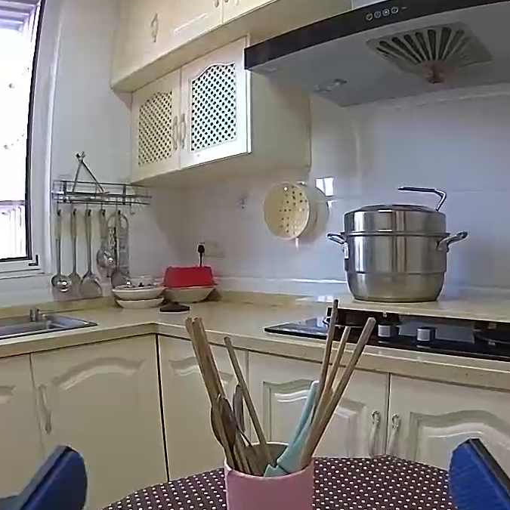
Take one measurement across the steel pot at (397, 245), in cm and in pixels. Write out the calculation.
Physical size ≈ 27.9 cm
Opposite edges: (346, 277), (445, 230)
Size in the image = √((445 - 346)² + (277 - 230)²) = 110 px
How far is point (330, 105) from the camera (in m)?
1.55
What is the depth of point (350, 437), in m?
0.98
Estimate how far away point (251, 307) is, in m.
1.67
